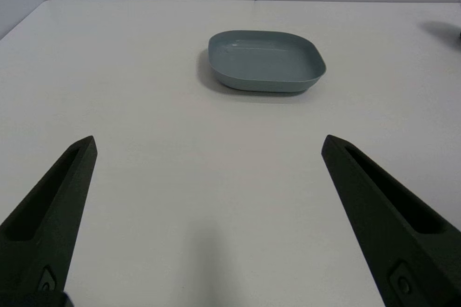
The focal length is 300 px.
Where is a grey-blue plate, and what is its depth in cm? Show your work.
Position in the image: (263, 61)
Edge pixels: (209, 58), (324, 64)
Size in the image = √((324 - 209)² + (64 - 58)²) = 115 px
True size ≈ 13.9 cm
Distance = focal length · true size / size in the image = 300 · 13.9 / 115 = 36.3 cm
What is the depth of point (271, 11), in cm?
54.5
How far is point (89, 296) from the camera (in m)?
0.177
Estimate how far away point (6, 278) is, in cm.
6.3
